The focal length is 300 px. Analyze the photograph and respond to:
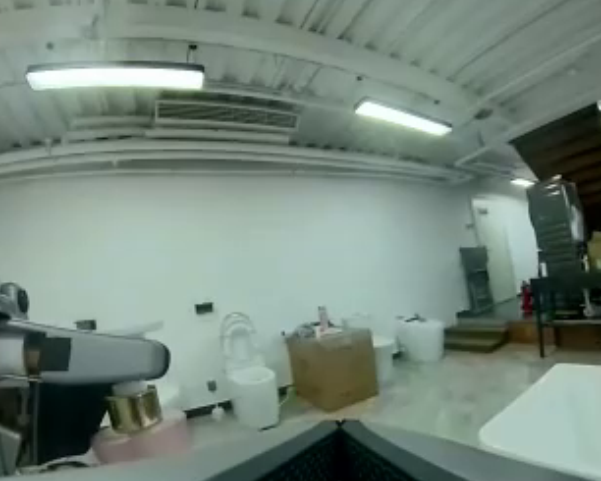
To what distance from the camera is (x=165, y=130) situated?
2.52 metres

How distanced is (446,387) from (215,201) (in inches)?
114.81

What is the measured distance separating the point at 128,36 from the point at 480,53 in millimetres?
2616

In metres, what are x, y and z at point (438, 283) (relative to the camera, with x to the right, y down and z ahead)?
(2.019, 0.608, 4.006)

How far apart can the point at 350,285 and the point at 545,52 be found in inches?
124.02

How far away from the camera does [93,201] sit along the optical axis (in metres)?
2.71

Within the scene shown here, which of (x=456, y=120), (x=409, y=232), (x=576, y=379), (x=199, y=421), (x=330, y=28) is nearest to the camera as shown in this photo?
(x=576, y=379)

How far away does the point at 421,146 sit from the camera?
3848 millimetres

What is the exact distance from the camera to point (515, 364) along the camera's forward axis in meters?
2.31

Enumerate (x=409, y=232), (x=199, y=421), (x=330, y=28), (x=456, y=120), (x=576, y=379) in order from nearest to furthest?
(x=576, y=379) < (x=330, y=28) < (x=199, y=421) < (x=456, y=120) < (x=409, y=232)

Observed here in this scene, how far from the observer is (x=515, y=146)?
3.44 m

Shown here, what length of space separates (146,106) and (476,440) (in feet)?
11.86

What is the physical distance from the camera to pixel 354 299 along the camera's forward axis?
134.91 inches

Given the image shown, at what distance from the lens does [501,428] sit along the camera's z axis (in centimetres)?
67.3

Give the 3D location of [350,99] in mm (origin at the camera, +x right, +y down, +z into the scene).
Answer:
(457, -1391, 2782)

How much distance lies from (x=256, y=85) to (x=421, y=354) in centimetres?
330.5

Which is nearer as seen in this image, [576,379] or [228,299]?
[576,379]

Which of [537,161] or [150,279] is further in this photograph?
[537,161]

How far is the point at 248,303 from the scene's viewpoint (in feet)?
9.79

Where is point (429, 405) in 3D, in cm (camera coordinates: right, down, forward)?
(99.0, 129.2, 196.4)

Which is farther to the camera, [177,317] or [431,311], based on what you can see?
[431,311]

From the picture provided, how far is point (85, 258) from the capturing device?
2.57m

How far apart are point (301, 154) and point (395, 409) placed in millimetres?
2560
